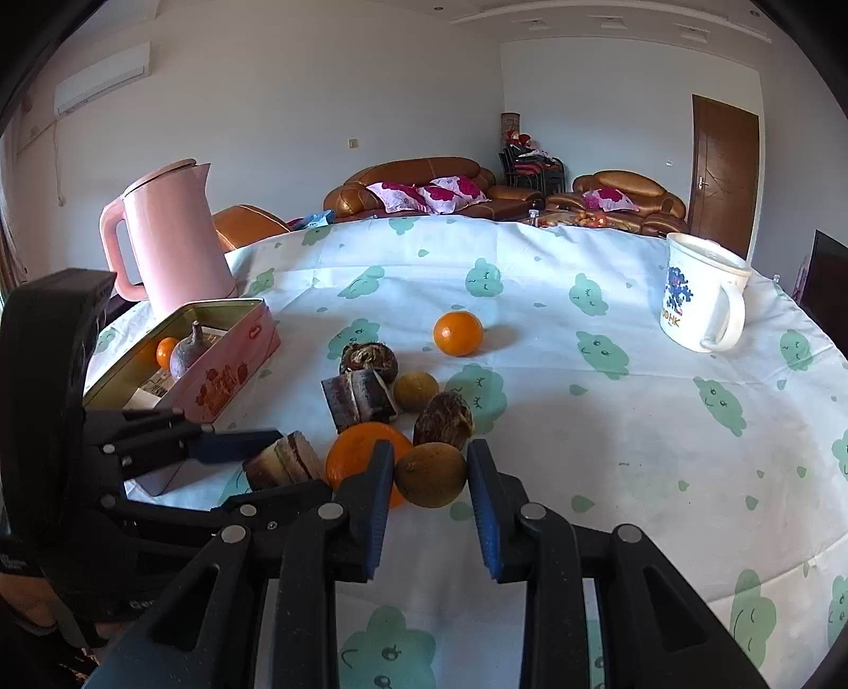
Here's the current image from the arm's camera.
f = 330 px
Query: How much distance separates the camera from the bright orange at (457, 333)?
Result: About 25 cm.
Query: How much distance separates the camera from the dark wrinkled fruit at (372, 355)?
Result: About 23 cm.
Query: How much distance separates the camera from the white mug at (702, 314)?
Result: About 22 cm.
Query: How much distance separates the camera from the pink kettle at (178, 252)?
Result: About 31 cm.
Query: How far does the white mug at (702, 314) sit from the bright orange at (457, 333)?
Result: About 23 cm.
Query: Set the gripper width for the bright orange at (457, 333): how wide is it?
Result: About 4 cm.
